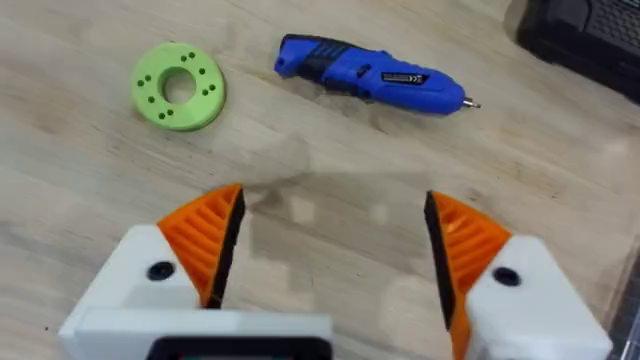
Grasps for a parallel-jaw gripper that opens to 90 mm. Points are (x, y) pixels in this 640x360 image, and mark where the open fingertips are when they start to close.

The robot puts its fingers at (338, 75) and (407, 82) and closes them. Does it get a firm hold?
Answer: No

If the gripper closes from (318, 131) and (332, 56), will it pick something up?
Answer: No

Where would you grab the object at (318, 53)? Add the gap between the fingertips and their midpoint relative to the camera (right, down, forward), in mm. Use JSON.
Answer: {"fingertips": [[361, 110], [377, 45]], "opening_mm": 74, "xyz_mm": [50, -106, 399]}

